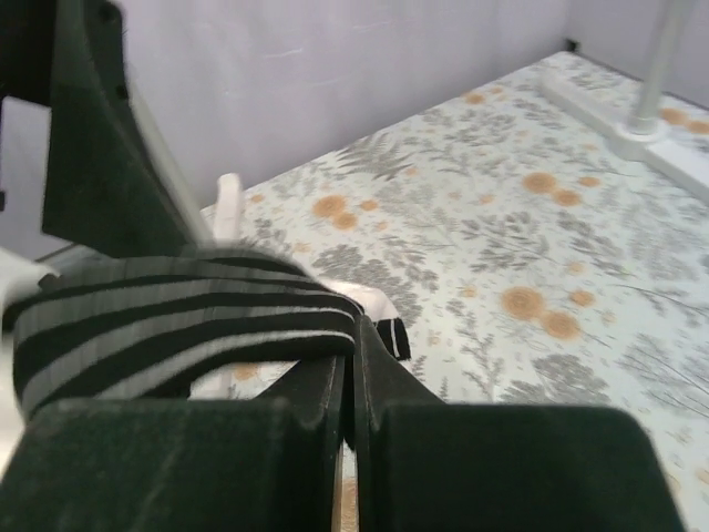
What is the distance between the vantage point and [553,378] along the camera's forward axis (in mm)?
369

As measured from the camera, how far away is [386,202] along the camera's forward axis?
56.4 cm

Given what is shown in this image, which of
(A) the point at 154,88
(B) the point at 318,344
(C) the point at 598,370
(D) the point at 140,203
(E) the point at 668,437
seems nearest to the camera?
(B) the point at 318,344

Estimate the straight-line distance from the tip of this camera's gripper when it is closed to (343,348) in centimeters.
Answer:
3.9

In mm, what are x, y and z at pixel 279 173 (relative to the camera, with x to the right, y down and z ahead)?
(-120, -155, 693)

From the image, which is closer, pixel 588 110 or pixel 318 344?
pixel 318 344

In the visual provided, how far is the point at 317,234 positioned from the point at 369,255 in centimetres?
8.3

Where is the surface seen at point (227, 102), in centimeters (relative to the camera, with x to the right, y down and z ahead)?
(-17.7, -23.4, 60.2)

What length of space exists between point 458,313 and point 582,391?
128 mm

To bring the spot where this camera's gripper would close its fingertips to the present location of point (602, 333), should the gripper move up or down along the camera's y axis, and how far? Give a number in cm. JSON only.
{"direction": "down", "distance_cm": 3.6}

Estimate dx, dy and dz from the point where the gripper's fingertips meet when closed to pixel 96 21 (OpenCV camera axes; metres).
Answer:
(-0.099, -0.116, 0.018)

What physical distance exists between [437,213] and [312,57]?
11.40 inches

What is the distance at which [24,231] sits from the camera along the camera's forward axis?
0.618 m

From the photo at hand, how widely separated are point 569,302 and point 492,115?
0.342 metres

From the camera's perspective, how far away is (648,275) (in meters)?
0.412

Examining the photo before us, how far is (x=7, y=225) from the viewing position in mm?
604

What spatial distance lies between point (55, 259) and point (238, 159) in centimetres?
31.3

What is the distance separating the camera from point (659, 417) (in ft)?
1.088

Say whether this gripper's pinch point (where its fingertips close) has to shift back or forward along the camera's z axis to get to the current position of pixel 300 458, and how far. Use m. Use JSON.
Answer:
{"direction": "back", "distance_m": 0.102}

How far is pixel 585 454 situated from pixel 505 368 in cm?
37.8

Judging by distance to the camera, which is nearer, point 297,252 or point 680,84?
point 297,252

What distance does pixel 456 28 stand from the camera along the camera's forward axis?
2.168ft

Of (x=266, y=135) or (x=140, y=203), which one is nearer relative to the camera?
(x=140, y=203)

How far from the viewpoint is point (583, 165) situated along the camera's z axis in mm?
528

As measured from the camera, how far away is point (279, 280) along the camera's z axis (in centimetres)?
12.7

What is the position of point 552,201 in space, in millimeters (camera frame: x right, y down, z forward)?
(228, -81, 501)

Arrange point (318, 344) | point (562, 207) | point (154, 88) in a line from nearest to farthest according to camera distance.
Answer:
1. point (318, 344)
2. point (562, 207)
3. point (154, 88)
